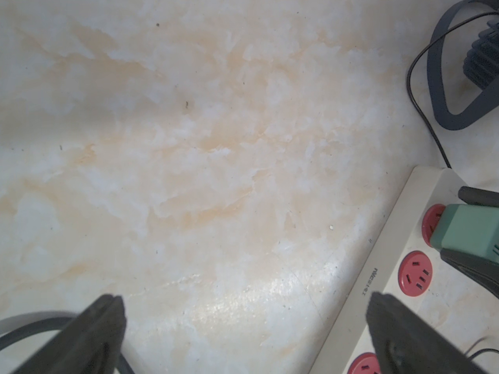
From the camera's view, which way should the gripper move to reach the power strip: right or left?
right
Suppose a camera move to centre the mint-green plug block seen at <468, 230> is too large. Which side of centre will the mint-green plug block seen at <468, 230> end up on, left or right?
left
